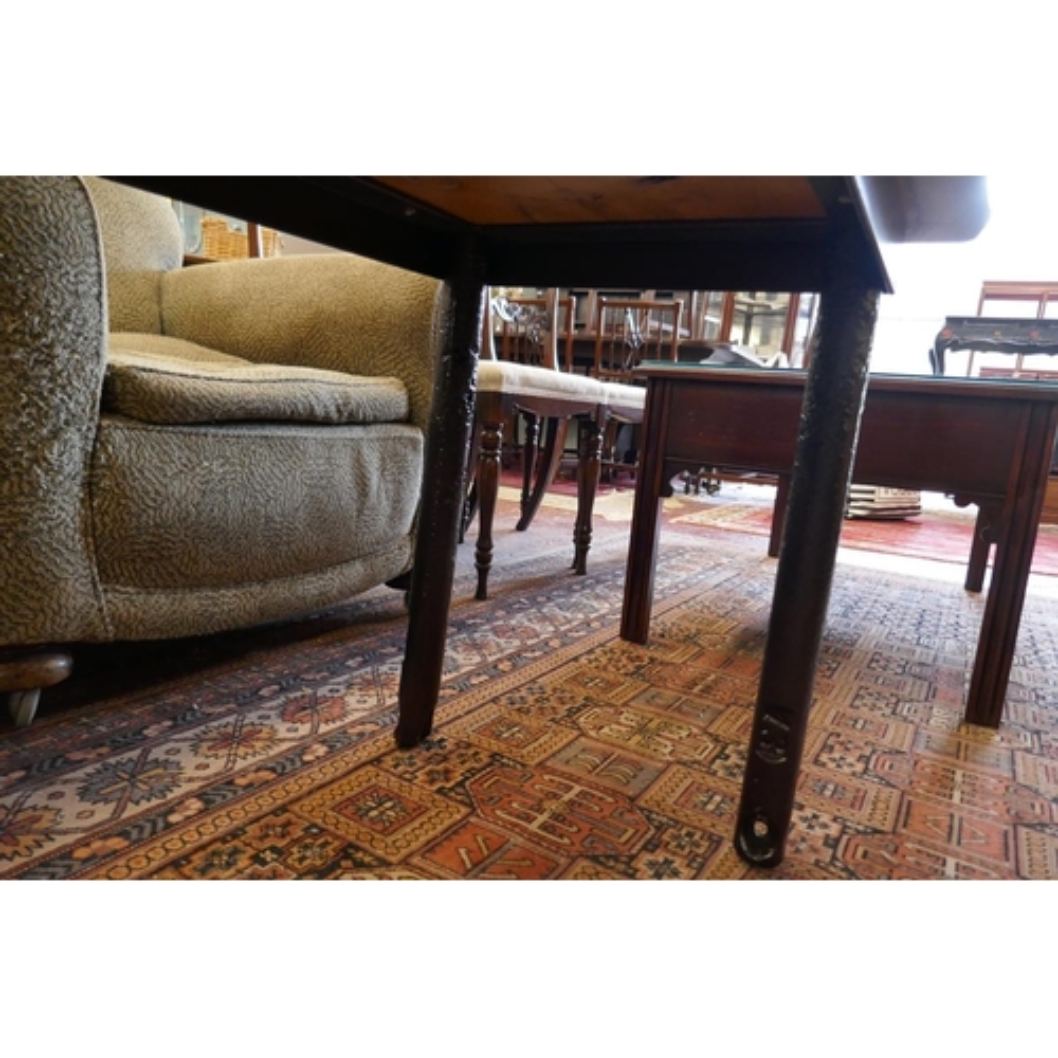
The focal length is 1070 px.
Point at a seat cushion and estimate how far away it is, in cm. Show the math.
Pixel: (238, 388)
Edge pixels: (106, 375), (407, 405)
Span in the image = sqrt((407 - 106)^2 + (405 - 375)^2) = 302 px
Actual span: about 47.7 cm
Distance from the camera = focal length * actual span / span in the image = 1070 * 47.7 / 302 = 169.0 cm
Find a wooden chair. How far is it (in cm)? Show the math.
Pixel: (536, 403)
Edge pixels: (485, 597), (534, 299)
Span in the image = sqrt((534 - 485)^2 + (597 - 299)^2) = 302 px
Actual span: about 74.9 cm
Distance from the camera = focal length * actual span / span in the image = 1070 * 74.9 / 302 = 265.4 cm
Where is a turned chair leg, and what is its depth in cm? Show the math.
Pixel: (487, 502)
Edge pixels: (481, 599), (491, 424)
Span in the image = sqrt((491 - 481)^2 + (599 - 424)^2) = 175 px
Actual span: about 39.1 cm
Distance from the camera = focal length * actual span / span in the image = 1070 * 39.1 / 175 = 239.1 cm
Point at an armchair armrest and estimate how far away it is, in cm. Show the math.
Pixel: (314, 316)
Edge pixels: (163, 293), (439, 335)
Span in the image = sqrt((439 - 163)^2 + (335 - 293)^2) = 279 px
Actual span: about 54.5 cm
Distance from the camera = focal length * actual span / span in the image = 1070 * 54.5 / 279 = 209.0 cm
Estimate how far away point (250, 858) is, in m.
1.28
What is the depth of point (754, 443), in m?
2.03
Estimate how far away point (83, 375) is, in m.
1.46
